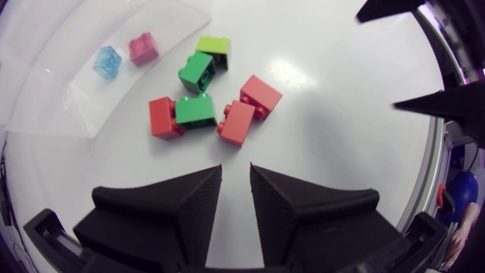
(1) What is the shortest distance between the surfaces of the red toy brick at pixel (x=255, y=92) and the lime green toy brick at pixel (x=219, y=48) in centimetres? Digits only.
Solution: 3.3
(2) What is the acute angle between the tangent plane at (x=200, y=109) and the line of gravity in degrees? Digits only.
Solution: 90
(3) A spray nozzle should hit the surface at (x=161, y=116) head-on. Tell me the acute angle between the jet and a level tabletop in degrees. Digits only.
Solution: 89
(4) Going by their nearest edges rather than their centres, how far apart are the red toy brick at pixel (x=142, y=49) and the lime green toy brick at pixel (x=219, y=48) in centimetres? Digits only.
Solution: 5.5
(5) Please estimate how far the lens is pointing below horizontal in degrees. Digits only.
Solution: 81
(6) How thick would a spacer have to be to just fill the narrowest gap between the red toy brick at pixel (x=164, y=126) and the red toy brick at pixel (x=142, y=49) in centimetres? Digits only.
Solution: 6.9
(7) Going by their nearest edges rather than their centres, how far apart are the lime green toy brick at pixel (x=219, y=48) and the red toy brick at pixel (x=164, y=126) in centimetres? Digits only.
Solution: 5.3
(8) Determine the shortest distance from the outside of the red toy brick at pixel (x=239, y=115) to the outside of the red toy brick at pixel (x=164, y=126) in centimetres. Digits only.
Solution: 3.3
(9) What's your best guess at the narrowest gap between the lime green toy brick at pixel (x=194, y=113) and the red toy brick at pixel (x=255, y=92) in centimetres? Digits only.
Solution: 2.3
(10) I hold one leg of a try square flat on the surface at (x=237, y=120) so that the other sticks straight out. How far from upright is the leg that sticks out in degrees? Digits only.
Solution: 2
